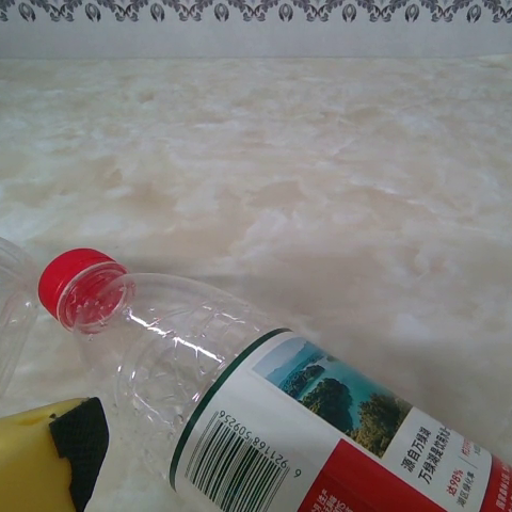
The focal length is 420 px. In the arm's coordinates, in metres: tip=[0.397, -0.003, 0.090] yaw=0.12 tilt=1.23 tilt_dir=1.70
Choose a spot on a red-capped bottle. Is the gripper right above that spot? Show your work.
Red-capped bottle: pixel (269, 416)
Where the gripper would land: (313, 446)
Error right in the picture: about -0.011 m
Error up in the picture: about 0.007 m
Picture right, in the arm's axes = (cos(yaw), sin(yaw)) = (cos(0.12), sin(0.12)) = (0.993, 0.120)
Picture up, in the arm's axes = (-sin(yaw), cos(yaw)) = (-0.120, 0.993)
Move = error right * picture right + error up * picture up = -0.011 * (0.993, 0.120) + 0.007 * (-0.120, 0.993) = (-0.012, 0.006) m
Target = tip + move = (0.397, -0.003) + (-0.012, 0.006) = (0.385, 0.003) m
Length of the move = sqrt((-0.012)^2 + 0.006^2) = 0.013 m
Lined up (within 0.02 m)? 0.013 < 0.02, so yes
